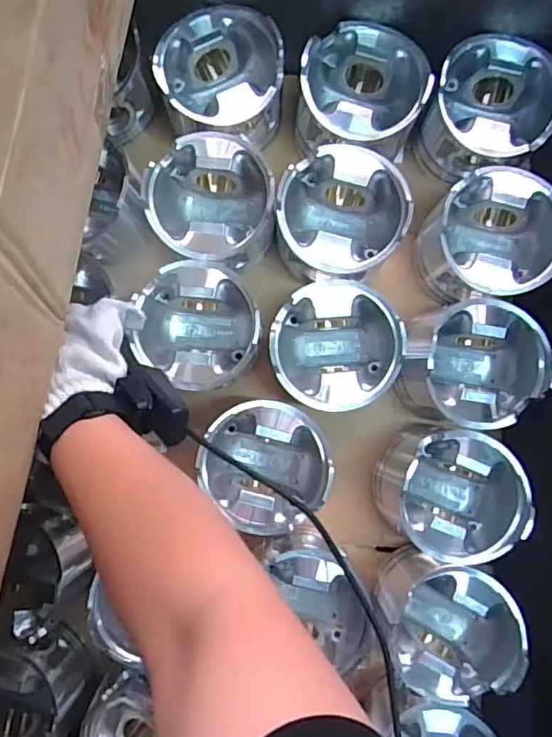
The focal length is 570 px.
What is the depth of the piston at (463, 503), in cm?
51.7
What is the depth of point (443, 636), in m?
0.467
